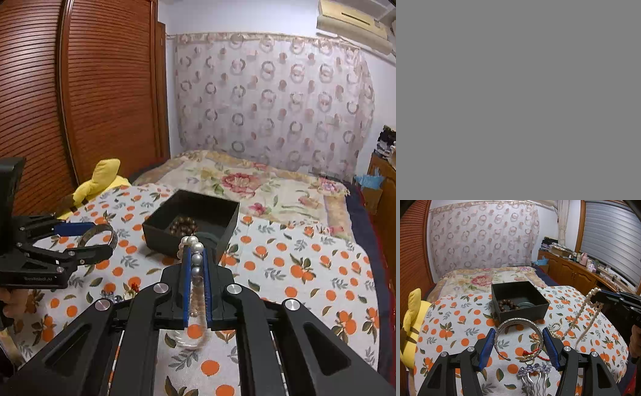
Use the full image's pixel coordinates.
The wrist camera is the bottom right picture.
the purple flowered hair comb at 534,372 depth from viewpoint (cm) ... 14.9
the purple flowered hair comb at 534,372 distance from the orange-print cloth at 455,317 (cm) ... 24.5
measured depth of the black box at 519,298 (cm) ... 34.2
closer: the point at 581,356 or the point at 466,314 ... point at 581,356
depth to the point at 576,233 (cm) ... 146.4
